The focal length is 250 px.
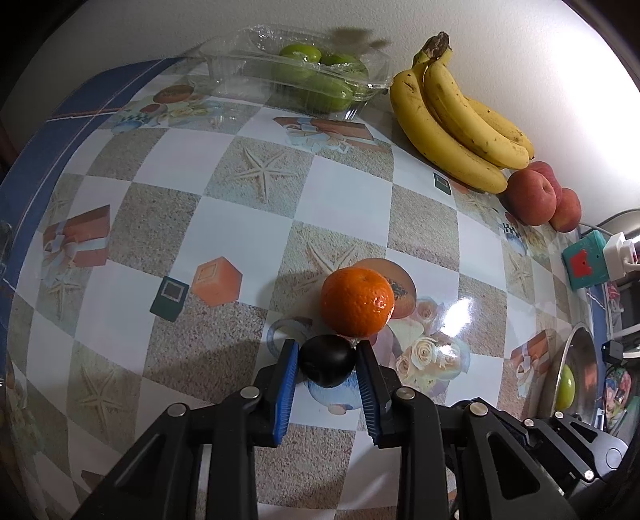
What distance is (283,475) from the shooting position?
11.1cm

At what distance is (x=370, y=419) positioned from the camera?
7.8 centimetres

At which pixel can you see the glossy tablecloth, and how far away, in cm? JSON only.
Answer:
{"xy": [168, 168], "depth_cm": 14.5}

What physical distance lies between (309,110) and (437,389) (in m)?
0.268

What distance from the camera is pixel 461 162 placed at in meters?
0.194

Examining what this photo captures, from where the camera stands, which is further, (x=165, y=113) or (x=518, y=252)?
(x=518, y=252)

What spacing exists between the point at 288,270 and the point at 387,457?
14.0 centimetres

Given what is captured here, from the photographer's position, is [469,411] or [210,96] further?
[210,96]

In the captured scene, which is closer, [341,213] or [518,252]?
[341,213]

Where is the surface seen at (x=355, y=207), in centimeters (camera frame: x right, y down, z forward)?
(2.3, -5.4, 17.1)

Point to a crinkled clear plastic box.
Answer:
(296, 76)

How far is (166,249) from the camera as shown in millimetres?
133

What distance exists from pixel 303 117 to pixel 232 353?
8.23 inches

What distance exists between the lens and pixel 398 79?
17.0 centimetres

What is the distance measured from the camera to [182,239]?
13.7 cm

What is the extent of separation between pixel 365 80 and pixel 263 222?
16.1 centimetres

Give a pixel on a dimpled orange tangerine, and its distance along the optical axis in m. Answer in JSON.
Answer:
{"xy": [357, 301], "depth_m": 0.118}

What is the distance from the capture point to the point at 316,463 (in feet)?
0.386

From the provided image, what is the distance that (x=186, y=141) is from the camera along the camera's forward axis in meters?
0.154

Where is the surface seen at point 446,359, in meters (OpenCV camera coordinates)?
(0.088, 0.056, 0.156)
